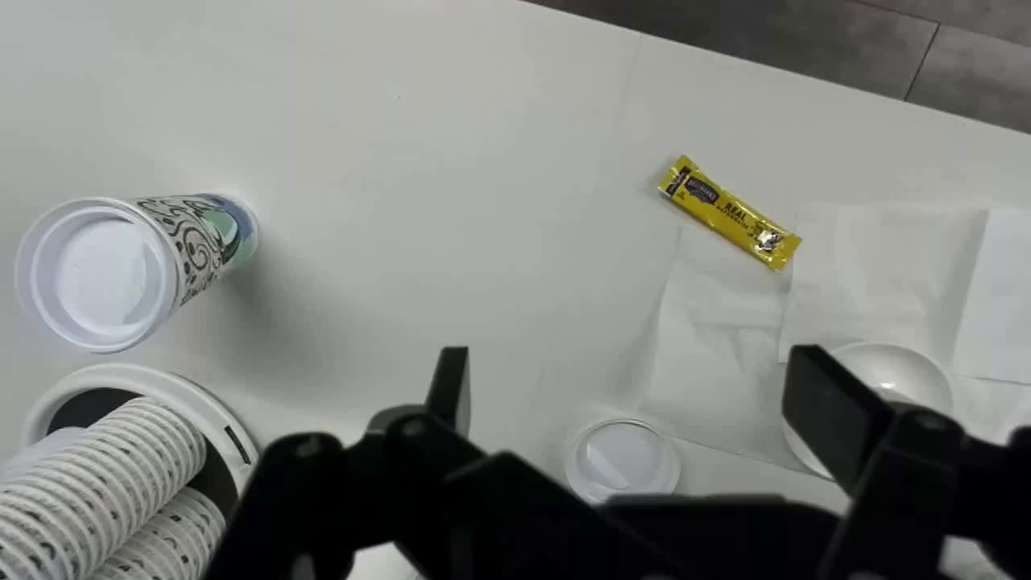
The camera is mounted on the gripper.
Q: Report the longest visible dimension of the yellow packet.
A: 10.9 cm
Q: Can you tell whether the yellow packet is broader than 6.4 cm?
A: no
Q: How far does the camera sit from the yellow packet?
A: 41.4 cm
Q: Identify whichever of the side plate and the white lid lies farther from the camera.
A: the white lid
